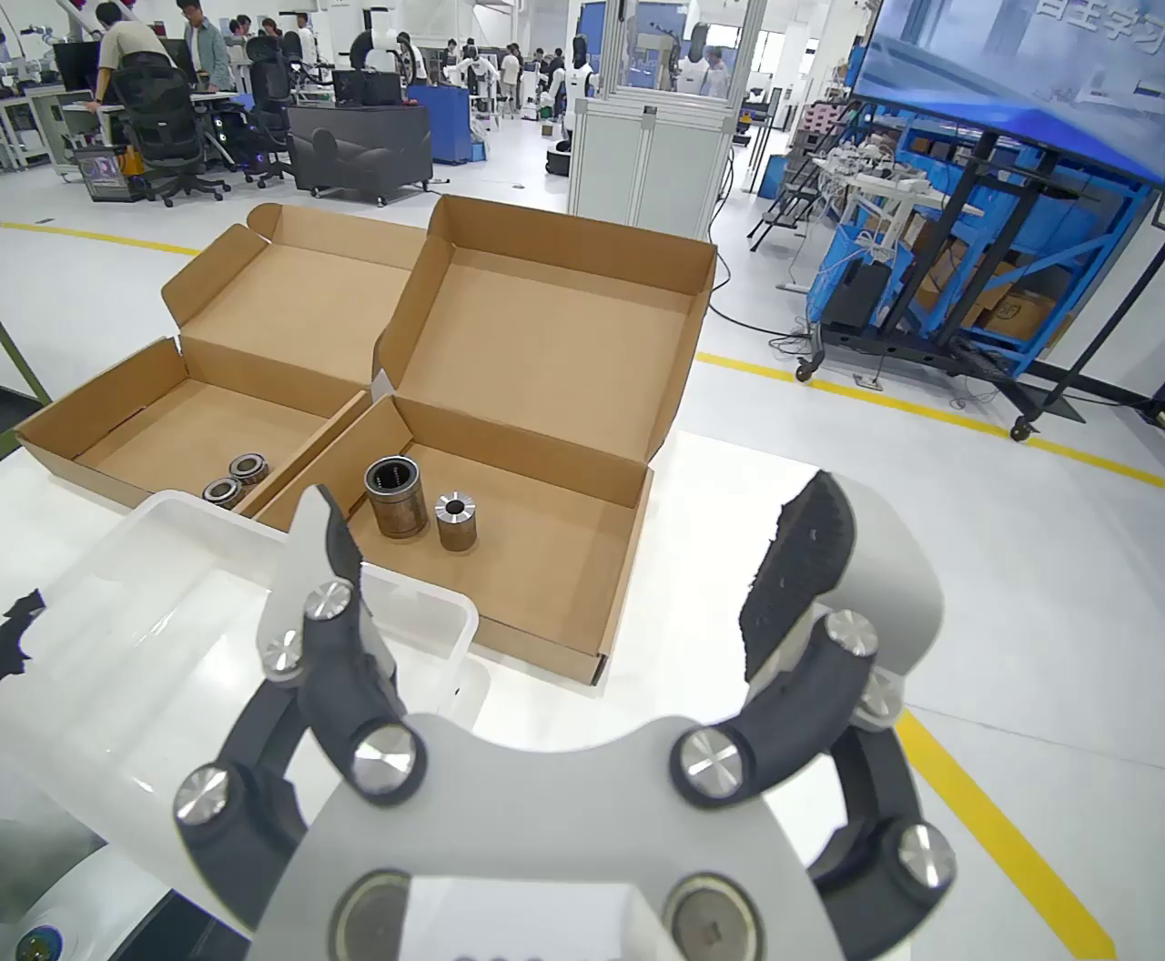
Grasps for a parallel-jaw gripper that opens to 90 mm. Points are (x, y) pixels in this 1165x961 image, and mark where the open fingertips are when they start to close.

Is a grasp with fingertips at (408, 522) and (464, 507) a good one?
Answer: No

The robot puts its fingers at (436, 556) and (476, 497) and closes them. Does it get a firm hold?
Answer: Yes

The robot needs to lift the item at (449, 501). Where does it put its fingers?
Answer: [[429, 531], [486, 520]]

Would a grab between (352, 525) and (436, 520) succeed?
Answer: No

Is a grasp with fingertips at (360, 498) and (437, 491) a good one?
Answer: Yes

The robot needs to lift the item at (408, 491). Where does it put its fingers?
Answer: [[360, 507], [433, 485]]

